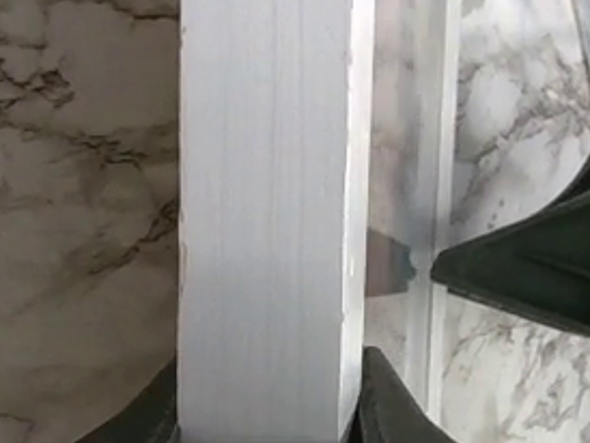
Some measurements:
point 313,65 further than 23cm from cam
no
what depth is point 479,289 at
35.9cm
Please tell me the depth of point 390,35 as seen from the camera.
38.7cm
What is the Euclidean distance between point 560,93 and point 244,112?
50.3cm
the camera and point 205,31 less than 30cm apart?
yes
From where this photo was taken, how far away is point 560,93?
56.3cm
